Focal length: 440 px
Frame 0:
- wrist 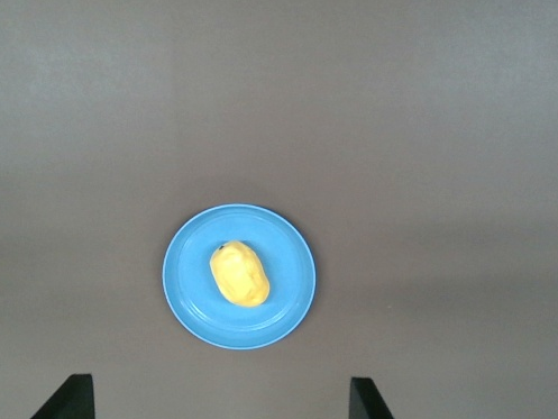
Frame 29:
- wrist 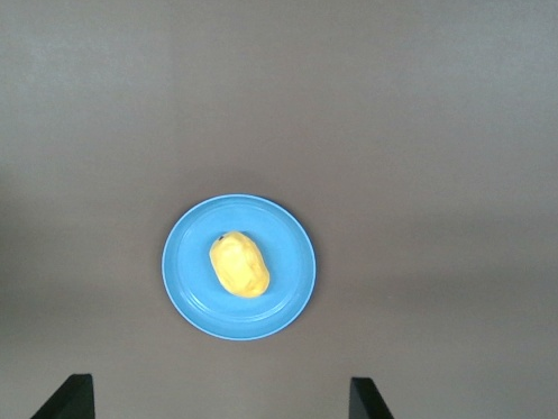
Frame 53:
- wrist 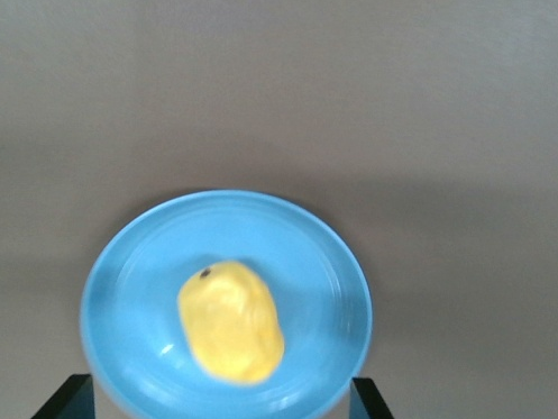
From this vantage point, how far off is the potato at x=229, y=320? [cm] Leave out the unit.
25.8
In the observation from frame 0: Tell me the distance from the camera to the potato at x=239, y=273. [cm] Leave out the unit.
52.4
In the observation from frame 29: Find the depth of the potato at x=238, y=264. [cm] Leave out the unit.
52.2
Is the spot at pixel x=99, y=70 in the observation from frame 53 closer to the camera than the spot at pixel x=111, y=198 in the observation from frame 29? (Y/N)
Y
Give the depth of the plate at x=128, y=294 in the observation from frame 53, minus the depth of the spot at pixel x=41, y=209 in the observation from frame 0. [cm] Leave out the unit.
-26.9
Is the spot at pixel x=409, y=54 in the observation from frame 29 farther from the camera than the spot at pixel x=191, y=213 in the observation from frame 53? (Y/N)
Y
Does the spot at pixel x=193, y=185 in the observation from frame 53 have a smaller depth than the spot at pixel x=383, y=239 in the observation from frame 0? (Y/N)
Y
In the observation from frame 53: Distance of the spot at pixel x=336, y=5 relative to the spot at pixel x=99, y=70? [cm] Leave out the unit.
14.7
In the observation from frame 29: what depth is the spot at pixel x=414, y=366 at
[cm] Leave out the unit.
59.5
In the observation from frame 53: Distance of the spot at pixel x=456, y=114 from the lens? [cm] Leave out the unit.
28.5
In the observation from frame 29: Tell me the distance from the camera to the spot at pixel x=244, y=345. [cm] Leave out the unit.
59.1
